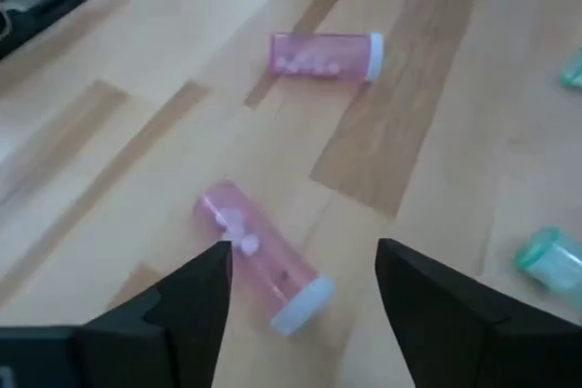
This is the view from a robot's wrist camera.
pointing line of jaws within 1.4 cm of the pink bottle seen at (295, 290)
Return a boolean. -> False
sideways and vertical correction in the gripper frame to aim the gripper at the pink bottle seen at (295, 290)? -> The gripper should go 2 mm left and 26 mm down.
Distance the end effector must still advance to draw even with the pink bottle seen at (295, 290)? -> Something like 19 mm.
